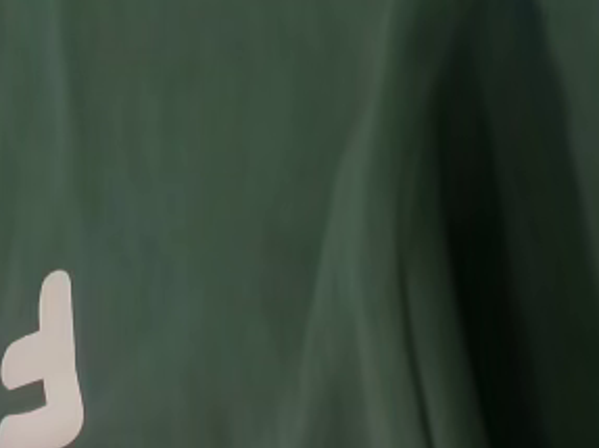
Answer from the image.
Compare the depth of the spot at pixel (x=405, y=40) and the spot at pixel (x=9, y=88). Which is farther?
the spot at pixel (x=9, y=88)
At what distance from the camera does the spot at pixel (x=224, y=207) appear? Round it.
12 inches
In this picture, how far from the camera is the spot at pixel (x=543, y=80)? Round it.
10 inches
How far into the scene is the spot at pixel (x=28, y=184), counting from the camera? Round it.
14 inches
